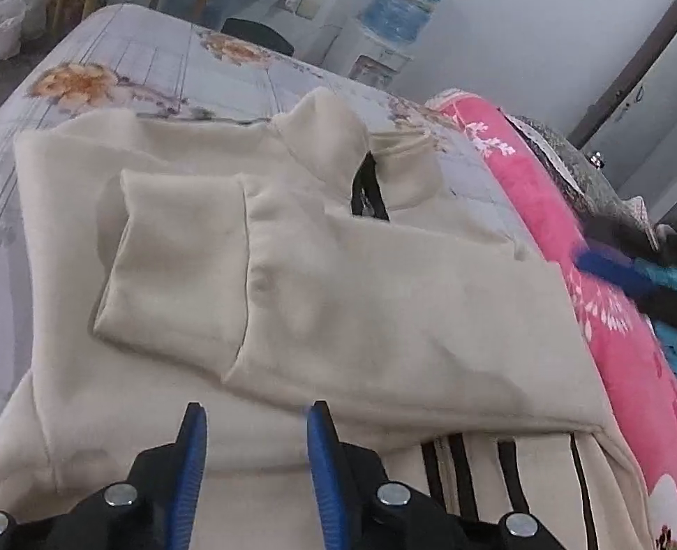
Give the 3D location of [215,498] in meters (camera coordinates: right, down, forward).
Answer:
(-0.046, 0.088, 0.147)

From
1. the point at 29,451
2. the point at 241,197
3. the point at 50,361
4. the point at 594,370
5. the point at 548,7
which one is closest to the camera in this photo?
the point at 29,451

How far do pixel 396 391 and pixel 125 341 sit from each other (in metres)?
0.143

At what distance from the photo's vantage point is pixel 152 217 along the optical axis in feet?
0.599

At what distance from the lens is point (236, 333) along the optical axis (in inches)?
6.94

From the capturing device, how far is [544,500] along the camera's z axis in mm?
254

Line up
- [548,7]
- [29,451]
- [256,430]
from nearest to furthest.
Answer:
[29,451] < [256,430] < [548,7]

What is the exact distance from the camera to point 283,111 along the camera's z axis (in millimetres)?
416

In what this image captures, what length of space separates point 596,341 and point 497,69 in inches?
76.27

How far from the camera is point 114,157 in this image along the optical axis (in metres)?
0.209

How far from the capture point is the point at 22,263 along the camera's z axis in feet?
0.538

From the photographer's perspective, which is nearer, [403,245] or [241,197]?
[241,197]

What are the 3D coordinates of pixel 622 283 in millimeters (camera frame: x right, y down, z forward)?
(175, 1, 220)

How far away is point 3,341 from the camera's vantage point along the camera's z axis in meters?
0.139

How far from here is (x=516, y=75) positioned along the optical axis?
6.488ft

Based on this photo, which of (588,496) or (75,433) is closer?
(75,433)

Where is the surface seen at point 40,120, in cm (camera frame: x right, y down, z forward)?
(-20.0, -11.5, 23.2)

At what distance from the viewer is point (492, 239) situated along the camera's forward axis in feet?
1.455

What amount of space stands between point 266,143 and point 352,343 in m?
0.175

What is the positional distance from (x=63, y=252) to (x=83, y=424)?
3.18 inches

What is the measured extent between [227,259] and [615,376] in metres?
0.469

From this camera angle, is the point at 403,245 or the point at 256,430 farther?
the point at 403,245

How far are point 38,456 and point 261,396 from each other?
0.305 ft
